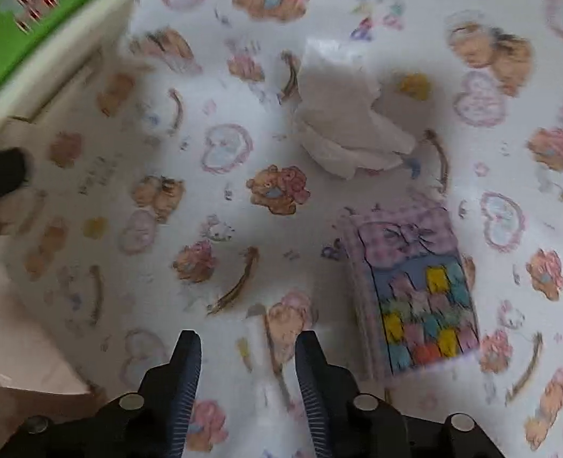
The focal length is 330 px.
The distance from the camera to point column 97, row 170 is 20 cm.
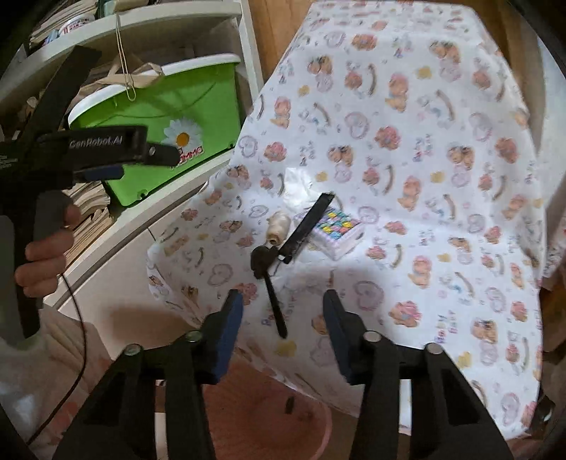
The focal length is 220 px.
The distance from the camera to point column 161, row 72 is 27 cm.
